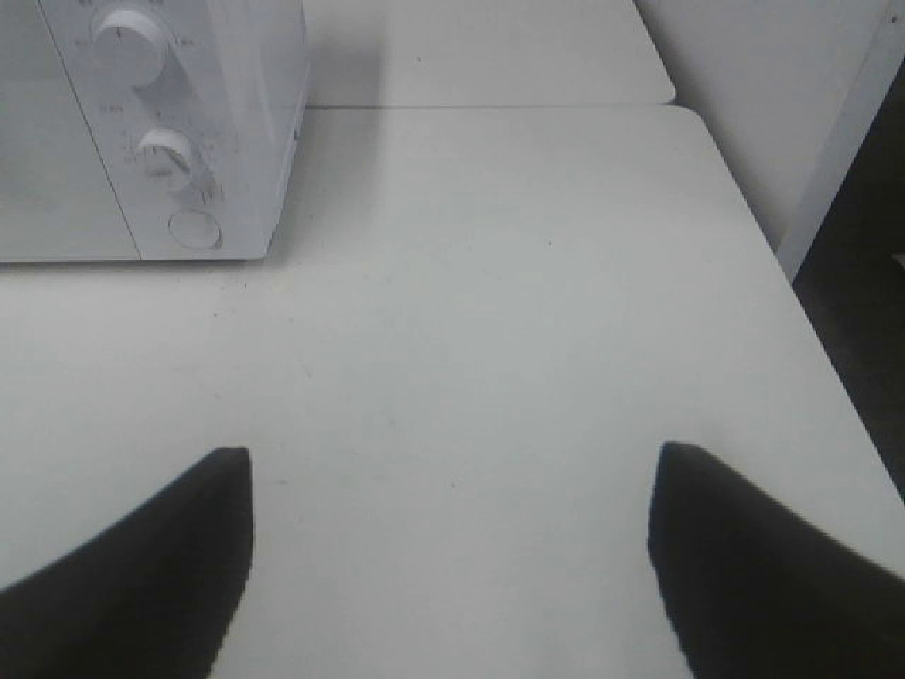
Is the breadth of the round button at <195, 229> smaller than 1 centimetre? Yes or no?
No
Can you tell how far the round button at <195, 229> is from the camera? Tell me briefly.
51.0 centimetres or so.
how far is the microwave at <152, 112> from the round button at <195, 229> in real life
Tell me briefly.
About 9.4 centimetres.
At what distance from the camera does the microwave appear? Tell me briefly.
44.2 centimetres.
